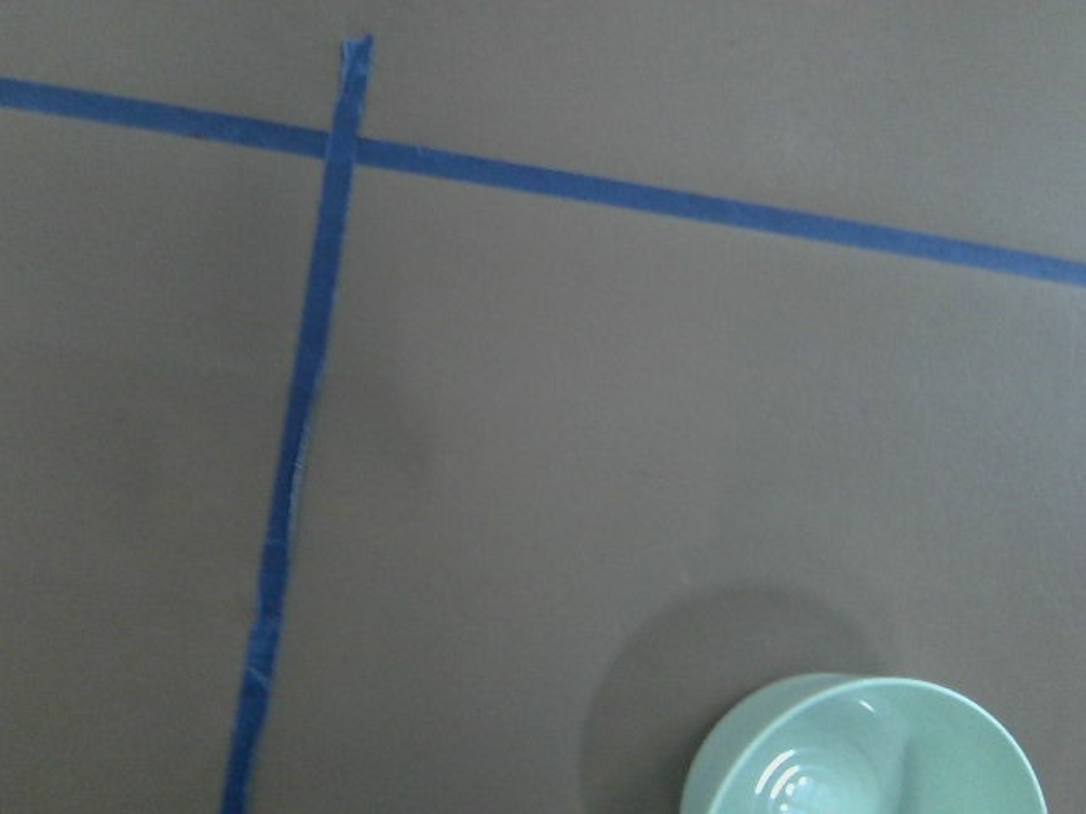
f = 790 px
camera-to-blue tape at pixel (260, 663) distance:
26 cm.
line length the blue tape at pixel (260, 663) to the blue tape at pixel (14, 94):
20 cm.
